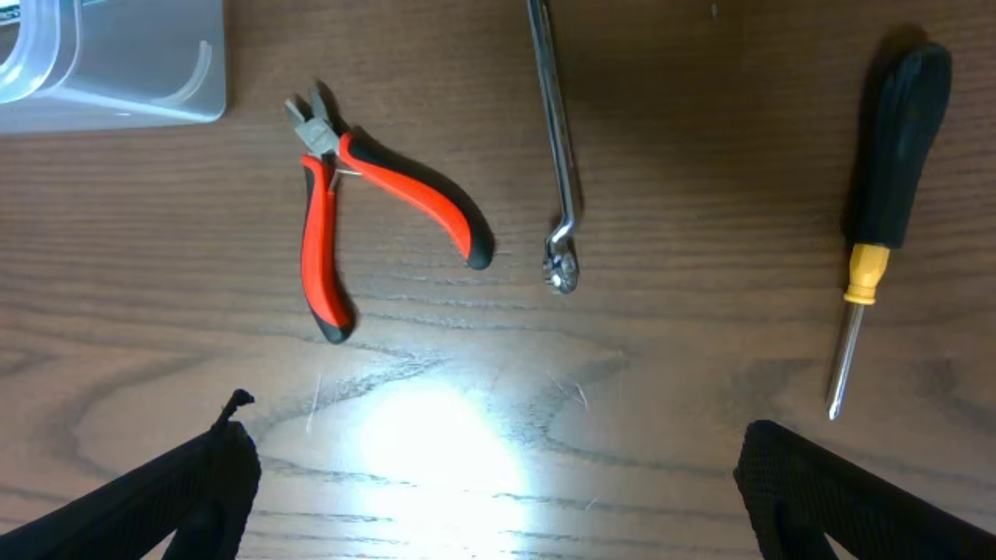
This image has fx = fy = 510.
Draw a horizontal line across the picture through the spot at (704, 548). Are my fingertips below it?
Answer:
No.
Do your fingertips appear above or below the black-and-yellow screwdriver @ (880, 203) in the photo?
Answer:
Below.
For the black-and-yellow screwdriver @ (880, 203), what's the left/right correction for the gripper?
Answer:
14.9cm to the right.
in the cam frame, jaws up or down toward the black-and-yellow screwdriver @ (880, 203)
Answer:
Up.
